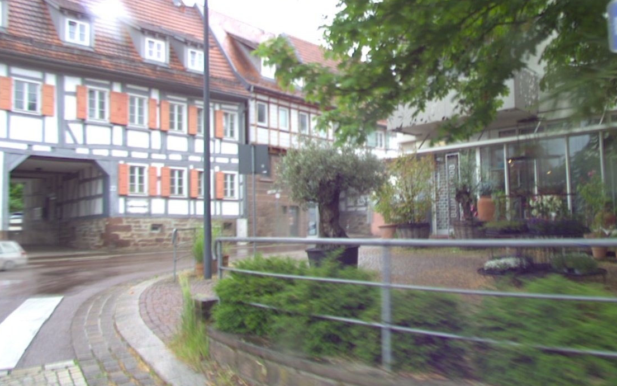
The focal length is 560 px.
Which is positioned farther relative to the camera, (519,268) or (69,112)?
(69,112)

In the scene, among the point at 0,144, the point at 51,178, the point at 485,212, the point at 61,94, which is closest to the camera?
the point at 485,212

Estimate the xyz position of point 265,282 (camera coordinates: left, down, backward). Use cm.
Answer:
(74, 152, -978)

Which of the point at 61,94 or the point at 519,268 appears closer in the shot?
the point at 519,268

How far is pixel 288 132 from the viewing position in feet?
96.6

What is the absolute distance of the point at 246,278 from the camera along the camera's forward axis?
1061 centimetres

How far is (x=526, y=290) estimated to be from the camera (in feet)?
24.1

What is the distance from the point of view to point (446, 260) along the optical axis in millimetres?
10750

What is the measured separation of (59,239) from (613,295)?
24.8m

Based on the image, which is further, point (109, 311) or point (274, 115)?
point (274, 115)

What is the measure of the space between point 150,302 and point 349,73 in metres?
20.1

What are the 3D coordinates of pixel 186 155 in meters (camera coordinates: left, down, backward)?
(5.31, -1.60, -24.93)

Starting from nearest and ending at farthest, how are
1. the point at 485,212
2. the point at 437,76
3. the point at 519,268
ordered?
the point at 437,76 < the point at 519,268 < the point at 485,212

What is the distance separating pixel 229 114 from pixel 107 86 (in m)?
5.86

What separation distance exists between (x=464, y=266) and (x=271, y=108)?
1971 cm

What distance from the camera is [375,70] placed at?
17.3 ft

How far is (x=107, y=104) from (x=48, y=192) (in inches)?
298

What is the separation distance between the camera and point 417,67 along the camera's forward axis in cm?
584

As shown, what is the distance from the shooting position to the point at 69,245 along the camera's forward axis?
25259mm

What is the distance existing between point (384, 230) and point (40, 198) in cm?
1954

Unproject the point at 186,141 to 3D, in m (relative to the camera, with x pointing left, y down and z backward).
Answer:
(5.31, -2.19, -24.90)

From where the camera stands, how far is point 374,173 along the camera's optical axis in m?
9.22

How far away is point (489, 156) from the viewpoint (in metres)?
15.5
